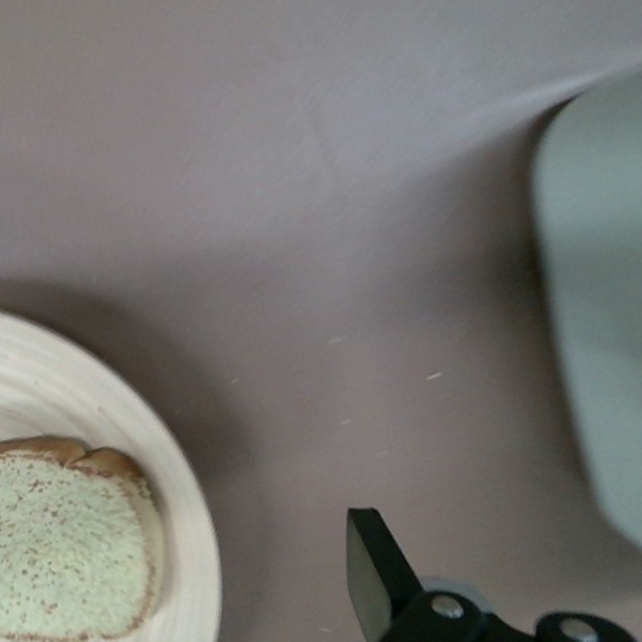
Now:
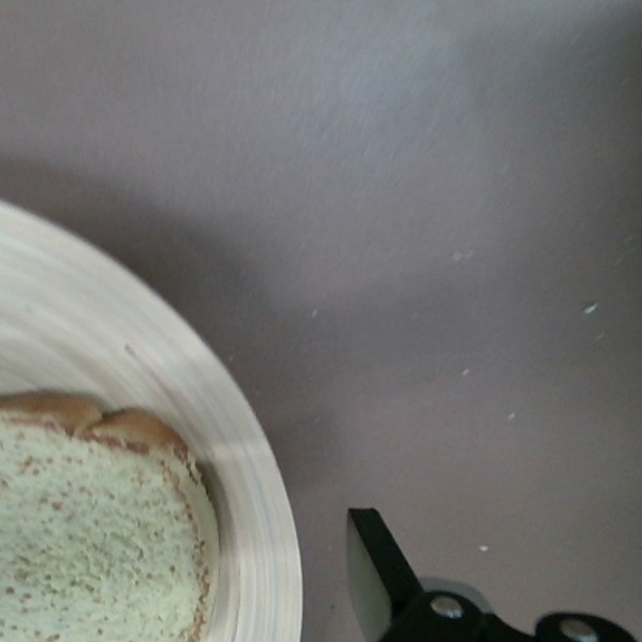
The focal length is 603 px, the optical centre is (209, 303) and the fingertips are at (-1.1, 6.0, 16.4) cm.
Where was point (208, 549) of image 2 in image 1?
[154, 543]
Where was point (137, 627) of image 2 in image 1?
[108, 598]
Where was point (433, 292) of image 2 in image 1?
[318, 365]
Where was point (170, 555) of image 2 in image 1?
[128, 547]
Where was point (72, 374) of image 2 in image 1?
[65, 425]
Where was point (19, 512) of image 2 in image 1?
[30, 517]
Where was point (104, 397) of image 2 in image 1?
[86, 440]
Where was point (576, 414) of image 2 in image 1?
[431, 452]
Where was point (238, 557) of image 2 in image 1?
[178, 549]
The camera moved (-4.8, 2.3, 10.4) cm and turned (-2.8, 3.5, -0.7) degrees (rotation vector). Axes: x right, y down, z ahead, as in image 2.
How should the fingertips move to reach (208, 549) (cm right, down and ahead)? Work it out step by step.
Same point in image 1: (154, 543)
Lens distortion: small
Corrected for the turn = (154, 543) rotated by (2.8, -3.5, 0.7) degrees = (115, 510)
Shift in x = 115 - 208 = -93 px
Pixels from centre = 115 - 209 = -94 px
Depth = (focal length * move right - pixels from centre * move ahead) / shift = (603 * (-4.8) - (-94) * 10.4) / (-93) = (-2894.4 - (-977.6)) / (-93) = -1916.8 / (-93) = 20.6 cm
Right of the camera = (x - centre x) * depth / focal length = (208 - 209) * 20.6 / 603 = 0.0 cm
Down from the camera = (y - centre y) * depth / focal length = (549 - 303) * 20.6 / 603 = 8.4 cm
Offset = (right, down, depth) - fingertips = (0.0, 8.4, 20.6) - (-1.1, 6.0, 16.4) = (1.1, 2.4, 4.2) cm
Is that point where the fingertips would close? no
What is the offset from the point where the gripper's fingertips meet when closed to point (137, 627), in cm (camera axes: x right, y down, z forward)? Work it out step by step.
Same point in image 1: (108, 598)
Lens distortion: small
Corrected for the turn = (108, 598) rotated by (2.8, -3.5, 0.7) degrees = (69, 564)
Shift in x = 69 - 137 = -68 px
Pixels from centre = 69 - 209 = -140 px
Depth = (focal length * move right - pixels from centre * move ahead) / shift = (603 * (-4.8) - (-140) * 10.4) / (-68) = (-2894.4 - (-1456)) / (-68) = -1438.4 / (-68) = 21.2 cm
Right of the camera ~ -2.6 cm
Down from the camera ~ 11.5 cm
Offset = (right, down, depth) - fingertips = (-2.6, 11.5, 21.2) - (-1.1, 6.0, 16.4) = (-1.5, 5.5, 4.8) cm
Is that point where the fingertips would close? no
